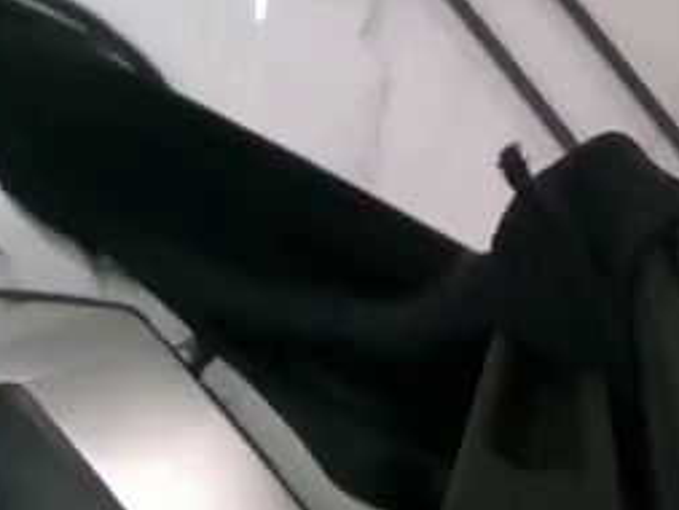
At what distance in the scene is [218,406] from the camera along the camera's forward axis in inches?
26.74

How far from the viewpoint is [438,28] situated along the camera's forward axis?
43.53 inches

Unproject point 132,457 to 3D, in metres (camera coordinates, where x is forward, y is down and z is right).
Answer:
(0.664, 0.144, -0.141)

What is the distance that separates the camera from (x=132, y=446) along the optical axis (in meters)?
0.67

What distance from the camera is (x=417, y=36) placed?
110.0cm

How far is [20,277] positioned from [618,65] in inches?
29.92

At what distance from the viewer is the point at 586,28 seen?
1.13 m

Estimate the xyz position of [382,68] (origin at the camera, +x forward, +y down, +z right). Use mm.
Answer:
(1078, -231, 57)

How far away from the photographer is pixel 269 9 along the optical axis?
3.547 feet

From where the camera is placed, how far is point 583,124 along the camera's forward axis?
1.10 metres

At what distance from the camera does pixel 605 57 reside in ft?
3.69

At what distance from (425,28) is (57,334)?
2.056 feet

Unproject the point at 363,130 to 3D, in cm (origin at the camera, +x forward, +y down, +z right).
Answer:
(105.0, -14.9, 3.4)

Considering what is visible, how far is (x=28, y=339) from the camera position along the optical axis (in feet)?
2.23
